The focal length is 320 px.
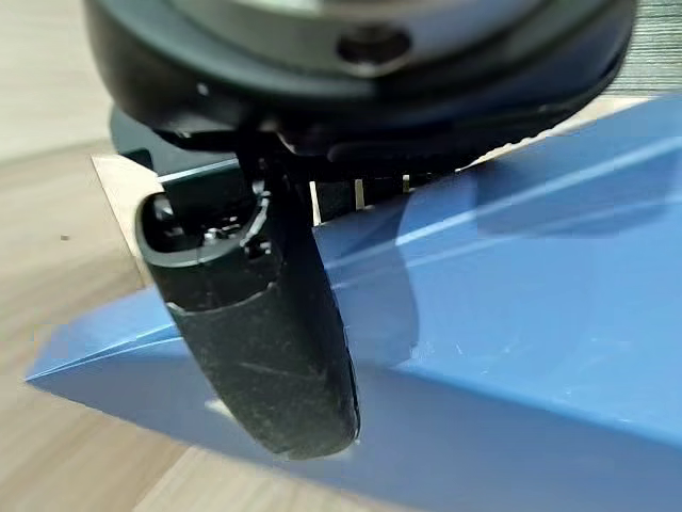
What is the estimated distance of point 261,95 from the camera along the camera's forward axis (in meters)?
0.048

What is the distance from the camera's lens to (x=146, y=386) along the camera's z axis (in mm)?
139

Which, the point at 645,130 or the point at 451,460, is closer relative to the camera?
the point at 645,130

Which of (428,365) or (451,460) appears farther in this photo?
(451,460)

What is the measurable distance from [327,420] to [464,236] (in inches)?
2.25

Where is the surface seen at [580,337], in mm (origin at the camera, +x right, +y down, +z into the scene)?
(60, 18, 79)

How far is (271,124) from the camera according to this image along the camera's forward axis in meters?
0.052

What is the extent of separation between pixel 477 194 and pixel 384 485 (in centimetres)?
13.4

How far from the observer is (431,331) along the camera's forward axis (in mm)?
90

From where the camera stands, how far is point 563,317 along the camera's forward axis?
80 millimetres

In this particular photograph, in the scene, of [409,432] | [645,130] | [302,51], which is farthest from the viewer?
[409,432]

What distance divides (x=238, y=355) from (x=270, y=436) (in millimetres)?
31

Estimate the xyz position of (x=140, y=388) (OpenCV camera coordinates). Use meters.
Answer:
(-0.088, 0.055, 0.142)

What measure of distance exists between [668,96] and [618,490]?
0.115m

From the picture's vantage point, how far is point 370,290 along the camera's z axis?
88 millimetres

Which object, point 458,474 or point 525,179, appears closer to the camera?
point 525,179

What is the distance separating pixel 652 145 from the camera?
0.068 m

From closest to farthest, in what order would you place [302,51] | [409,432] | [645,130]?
[302,51], [645,130], [409,432]

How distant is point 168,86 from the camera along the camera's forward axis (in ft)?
0.161

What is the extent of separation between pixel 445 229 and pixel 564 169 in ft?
0.103

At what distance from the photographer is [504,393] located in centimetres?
9.0

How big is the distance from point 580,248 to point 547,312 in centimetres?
1.7

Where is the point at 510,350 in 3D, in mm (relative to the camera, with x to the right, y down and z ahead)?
(46, 23, 86)
